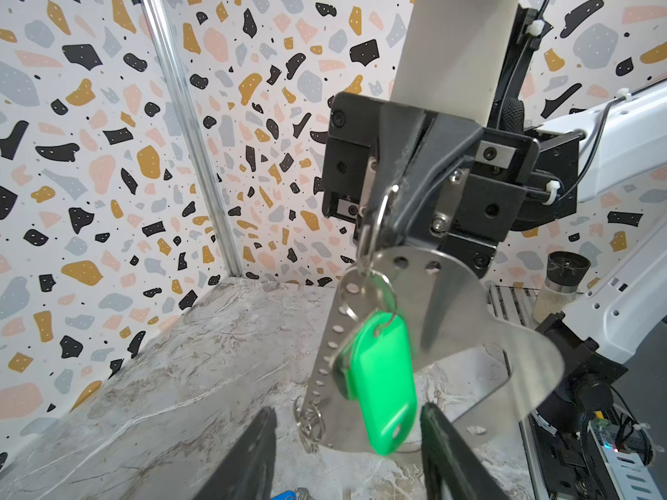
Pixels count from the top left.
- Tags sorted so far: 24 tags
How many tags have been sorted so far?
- 24 tags
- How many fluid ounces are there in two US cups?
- There are 16 US fluid ounces in two US cups.
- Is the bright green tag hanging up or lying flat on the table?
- The bright green tag is hanging up from a metal ring.
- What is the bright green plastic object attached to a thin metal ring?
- A key tag
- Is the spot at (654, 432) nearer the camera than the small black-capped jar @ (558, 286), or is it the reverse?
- The spot at (654, 432)
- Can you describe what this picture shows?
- A robot arm with a metal plate and a hanging green key tag is seen above a marble-patterned surface, with terrazzo-patterned walls behind it.
